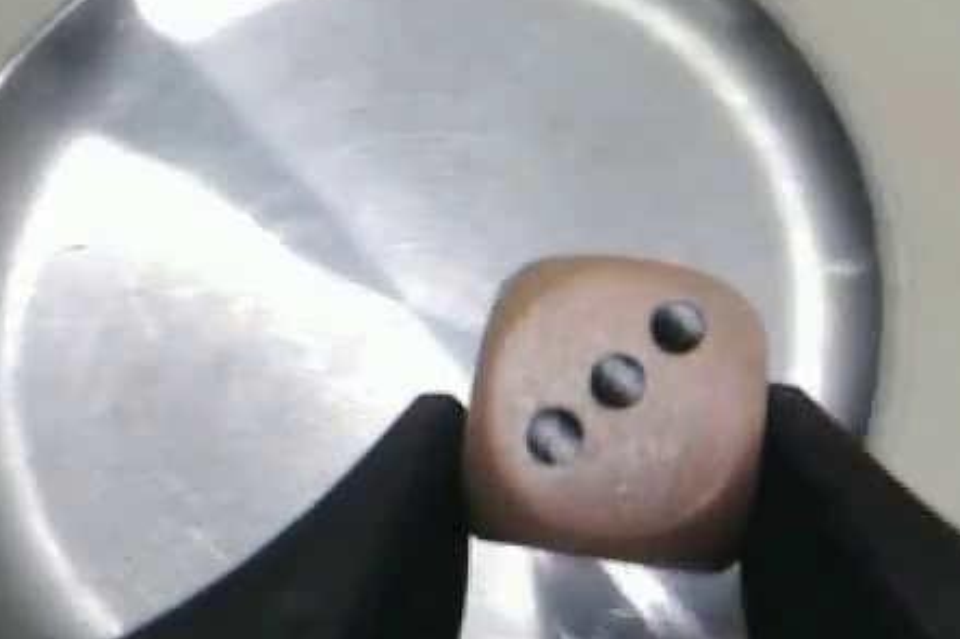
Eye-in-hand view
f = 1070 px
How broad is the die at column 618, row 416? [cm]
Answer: around 2.9cm
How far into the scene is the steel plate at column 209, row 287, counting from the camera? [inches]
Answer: around 11.3in
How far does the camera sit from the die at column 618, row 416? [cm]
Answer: around 10.4cm
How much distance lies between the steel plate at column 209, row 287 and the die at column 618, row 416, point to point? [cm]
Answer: around 20.9cm
